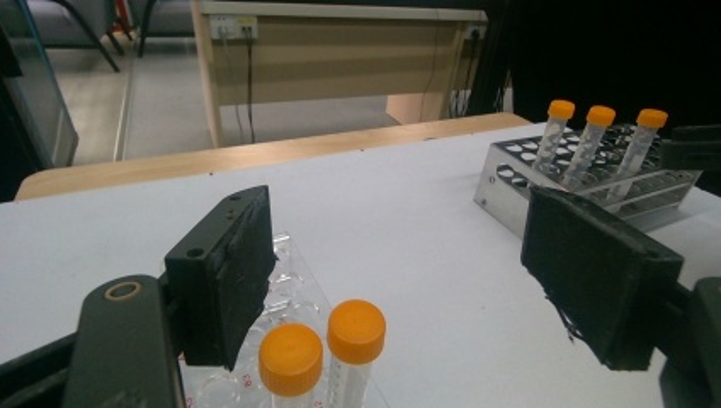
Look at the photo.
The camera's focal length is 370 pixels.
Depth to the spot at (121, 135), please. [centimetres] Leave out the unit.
198.0
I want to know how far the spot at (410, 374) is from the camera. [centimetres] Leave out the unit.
24.6
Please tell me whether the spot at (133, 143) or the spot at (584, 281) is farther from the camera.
spot at (133, 143)
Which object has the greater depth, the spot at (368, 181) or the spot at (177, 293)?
spot at (368, 181)
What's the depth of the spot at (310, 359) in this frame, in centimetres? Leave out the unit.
11.9
